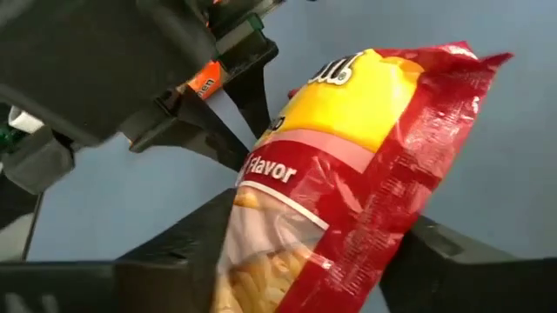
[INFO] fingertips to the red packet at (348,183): 4.0 cm
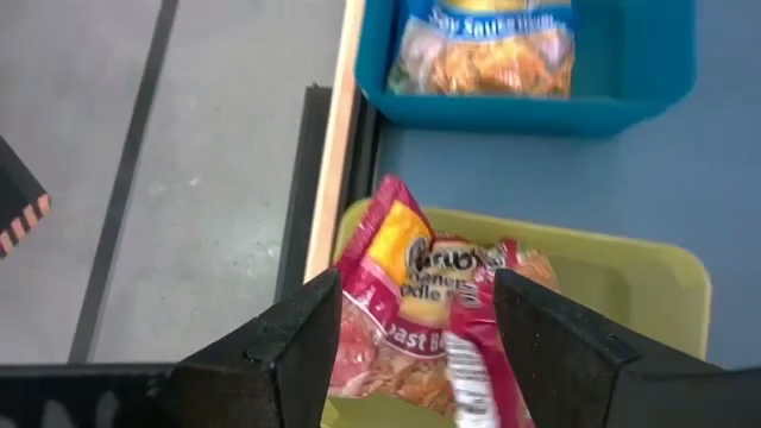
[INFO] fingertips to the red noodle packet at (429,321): 10.5 cm
